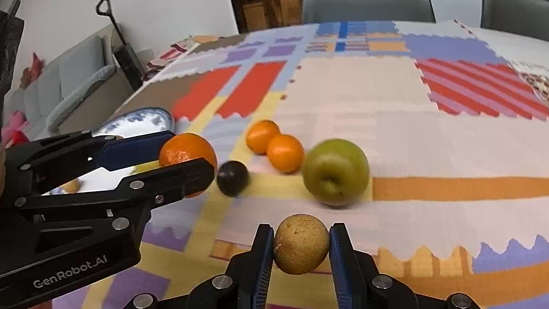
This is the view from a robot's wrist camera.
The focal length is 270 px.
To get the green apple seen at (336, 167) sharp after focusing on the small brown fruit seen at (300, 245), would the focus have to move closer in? no
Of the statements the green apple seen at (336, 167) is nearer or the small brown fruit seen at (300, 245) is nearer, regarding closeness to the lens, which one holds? the small brown fruit is nearer
